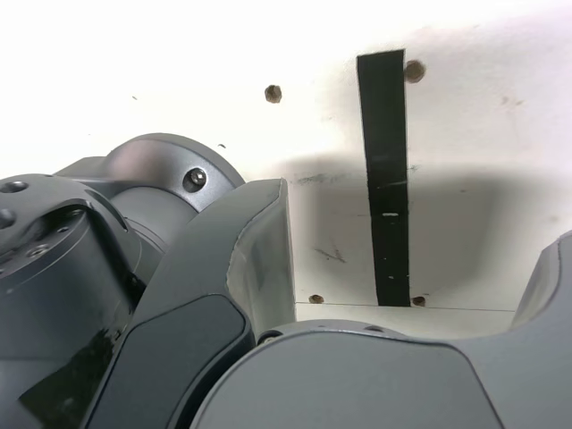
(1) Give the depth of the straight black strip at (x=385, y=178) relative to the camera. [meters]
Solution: 0.178 meters
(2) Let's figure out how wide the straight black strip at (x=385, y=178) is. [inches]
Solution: 0.8 inches
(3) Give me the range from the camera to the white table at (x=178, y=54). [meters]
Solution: 0.169 meters
